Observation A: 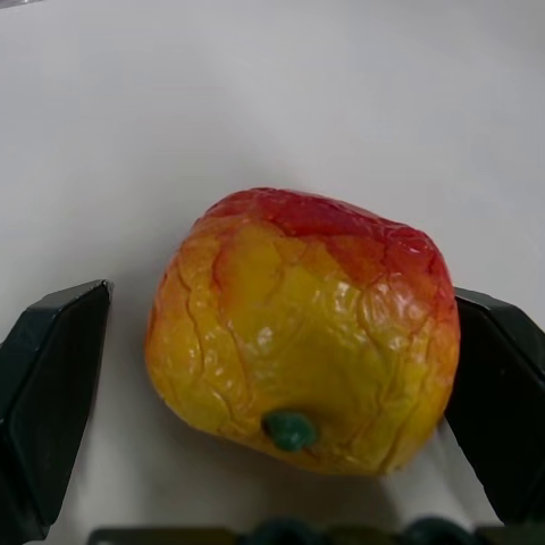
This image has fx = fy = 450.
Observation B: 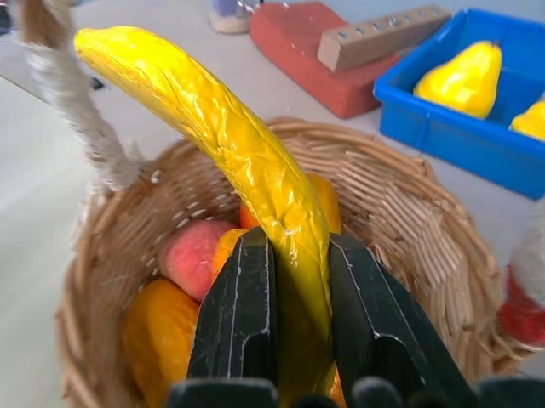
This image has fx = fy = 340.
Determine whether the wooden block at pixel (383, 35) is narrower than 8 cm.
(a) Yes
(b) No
(a)
